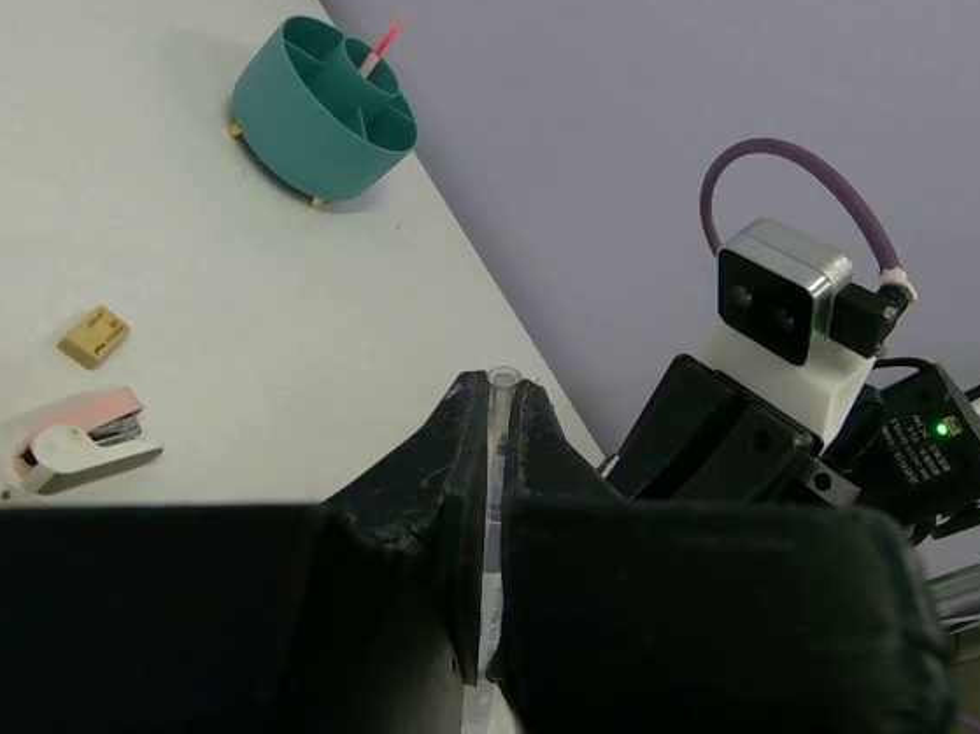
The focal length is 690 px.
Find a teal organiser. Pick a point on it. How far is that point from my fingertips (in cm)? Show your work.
Where the fingertips would meet: at (501, 397), depth ≈ 14.9 cm
Teal organiser: at (328, 128), depth ≈ 54.6 cm
Forward = object depth - fingertip depth = 54.6 - 14.9 = 39.7 cm
Right of the fingertips ≈ -15.4 cm
Down from the fingertips ≈ -16.9 cm
Total distance = √(forward² + right² + down²) = √(39.7² + (-15.4)² + (-16.9)²) = 45.8 cm
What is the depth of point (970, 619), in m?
0.692
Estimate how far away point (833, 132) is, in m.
0.675
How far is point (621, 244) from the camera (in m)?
0.785
